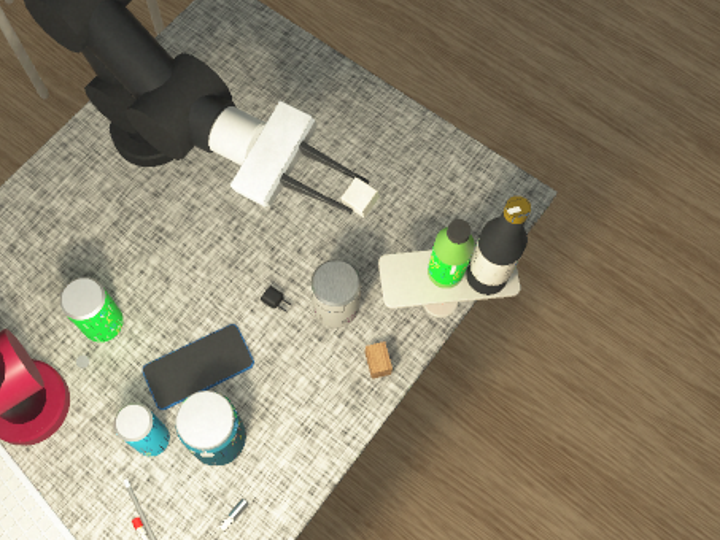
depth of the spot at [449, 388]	2.1 meters
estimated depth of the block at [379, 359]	1.3 meters
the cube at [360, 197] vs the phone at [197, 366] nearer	the cube
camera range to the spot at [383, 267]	1.2 meters
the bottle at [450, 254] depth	1.1 meters
